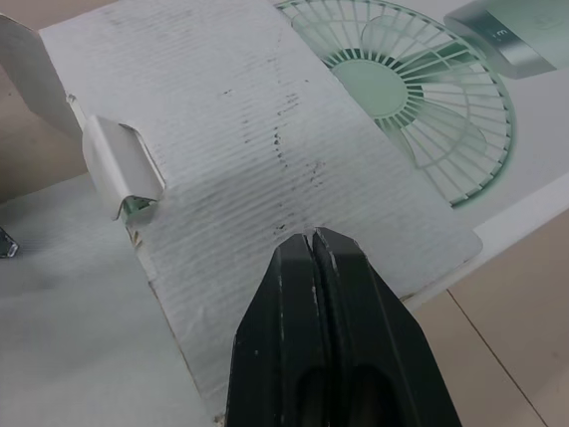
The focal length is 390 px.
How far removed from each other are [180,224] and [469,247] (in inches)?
3.21

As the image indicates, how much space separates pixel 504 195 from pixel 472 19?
3.70 inches

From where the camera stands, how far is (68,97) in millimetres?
130

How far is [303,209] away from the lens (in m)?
0.114

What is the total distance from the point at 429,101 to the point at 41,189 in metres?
0.202

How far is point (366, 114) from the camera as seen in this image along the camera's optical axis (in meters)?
0.135

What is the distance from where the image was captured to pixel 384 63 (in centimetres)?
15.2

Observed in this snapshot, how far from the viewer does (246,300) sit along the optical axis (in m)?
0.101

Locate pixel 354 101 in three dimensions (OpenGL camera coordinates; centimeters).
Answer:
(2.4, 4.0, -13.8)

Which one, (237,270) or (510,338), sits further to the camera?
(510,338)

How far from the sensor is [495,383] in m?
0.193

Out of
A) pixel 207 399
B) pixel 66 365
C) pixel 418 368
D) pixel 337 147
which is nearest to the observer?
pixel 418 368

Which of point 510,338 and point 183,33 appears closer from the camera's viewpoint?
point 183,33

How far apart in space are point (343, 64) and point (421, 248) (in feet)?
0.259

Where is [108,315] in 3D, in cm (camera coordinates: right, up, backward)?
(-8.4, -4.8, -18.5)

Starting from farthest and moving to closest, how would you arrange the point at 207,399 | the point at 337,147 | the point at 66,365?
the point at 66,365
the point at 337,147
the point at 207,399

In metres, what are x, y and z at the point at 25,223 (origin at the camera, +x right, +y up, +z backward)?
(-0.136, -0.005, -0.202)

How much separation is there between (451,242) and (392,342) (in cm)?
5.8

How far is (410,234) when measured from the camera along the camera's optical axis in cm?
11.2

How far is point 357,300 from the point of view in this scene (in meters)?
0.070

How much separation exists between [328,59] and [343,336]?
0.116 metres

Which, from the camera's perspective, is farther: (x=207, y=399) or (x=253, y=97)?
(x=253, y=97)

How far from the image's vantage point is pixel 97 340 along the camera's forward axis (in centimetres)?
17.9
